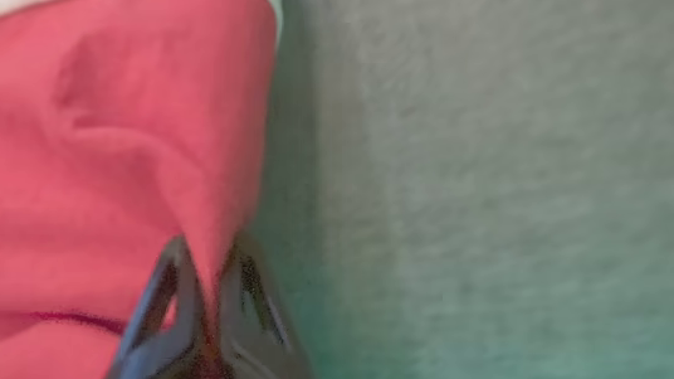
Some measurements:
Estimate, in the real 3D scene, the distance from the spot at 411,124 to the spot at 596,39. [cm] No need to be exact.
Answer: ~3 cm
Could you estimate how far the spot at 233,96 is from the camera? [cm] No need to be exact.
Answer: ~11 cm
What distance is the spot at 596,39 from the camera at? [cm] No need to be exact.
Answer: ~11 cm
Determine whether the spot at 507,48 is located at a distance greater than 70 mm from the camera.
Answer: Yes
